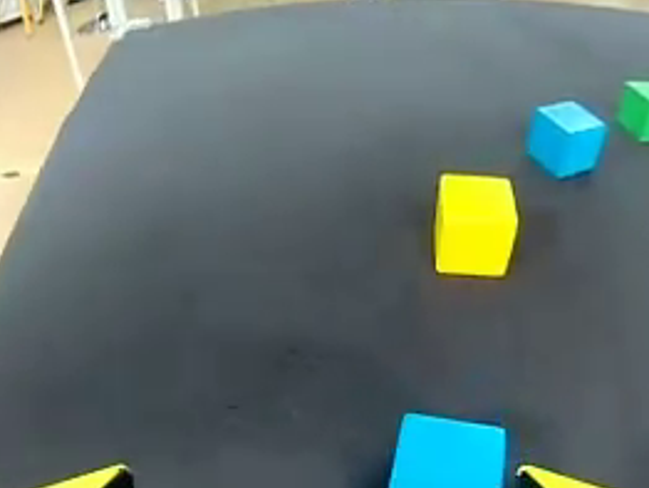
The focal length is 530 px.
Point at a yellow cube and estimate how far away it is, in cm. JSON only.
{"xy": [479, 221], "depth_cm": 19.7}
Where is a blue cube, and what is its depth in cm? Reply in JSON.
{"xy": [566, 137], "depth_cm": 24.6}
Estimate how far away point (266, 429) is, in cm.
17.3
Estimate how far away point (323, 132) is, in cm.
29.5
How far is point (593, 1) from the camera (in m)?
2.852
